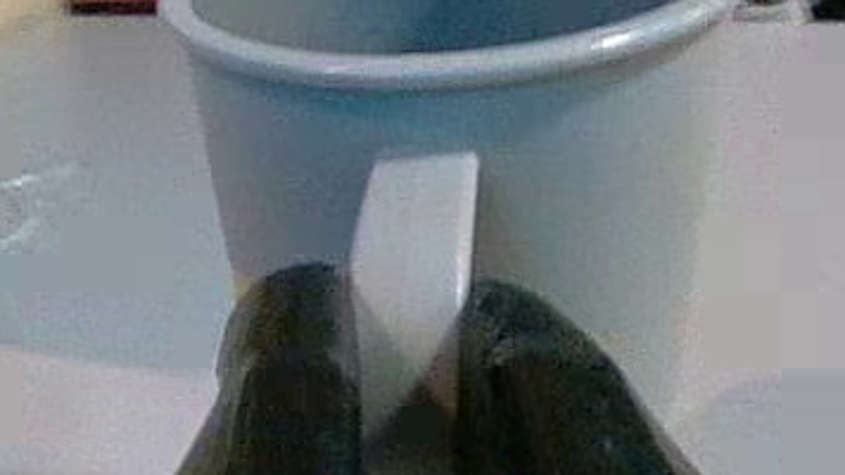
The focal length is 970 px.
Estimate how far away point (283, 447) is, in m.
0.07
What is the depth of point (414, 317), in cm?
8.8
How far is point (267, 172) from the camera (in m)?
0.12
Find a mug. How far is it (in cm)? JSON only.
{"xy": [402, 77], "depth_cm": 9.9}
